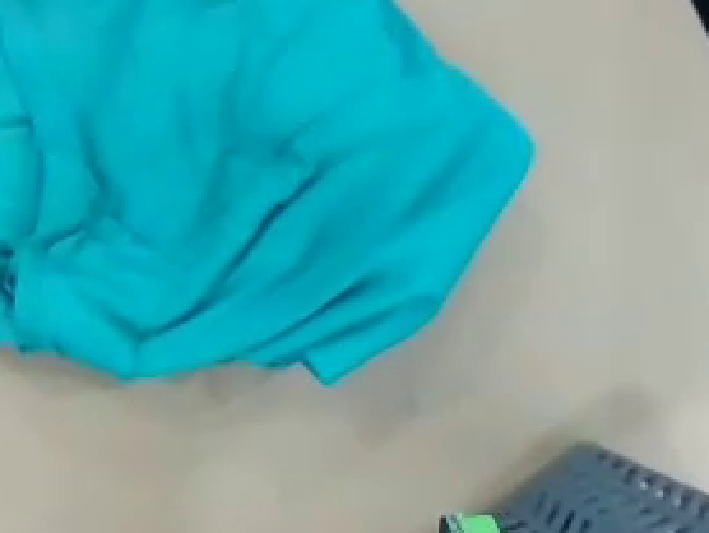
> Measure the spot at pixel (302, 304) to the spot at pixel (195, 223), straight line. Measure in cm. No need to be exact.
5 centimetres
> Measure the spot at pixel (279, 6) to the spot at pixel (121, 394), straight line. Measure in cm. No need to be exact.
15 centimetres
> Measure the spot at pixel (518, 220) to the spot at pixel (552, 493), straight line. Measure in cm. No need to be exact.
12 centimetres
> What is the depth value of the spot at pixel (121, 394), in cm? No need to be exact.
34 centimetres
